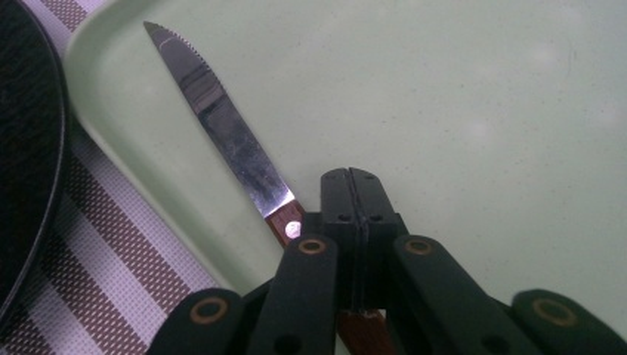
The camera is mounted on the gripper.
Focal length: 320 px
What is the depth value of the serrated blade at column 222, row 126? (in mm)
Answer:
approximately 126 millimetres
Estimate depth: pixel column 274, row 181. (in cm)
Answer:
approximately 11.8 centimetres
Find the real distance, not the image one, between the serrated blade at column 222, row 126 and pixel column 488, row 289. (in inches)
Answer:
approximately 4.5 inches
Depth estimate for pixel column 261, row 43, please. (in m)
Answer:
approximately 0.139 metres
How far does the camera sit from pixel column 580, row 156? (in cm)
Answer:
approximately 12.1 centimetres
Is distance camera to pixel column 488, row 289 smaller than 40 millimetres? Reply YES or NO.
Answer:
NO
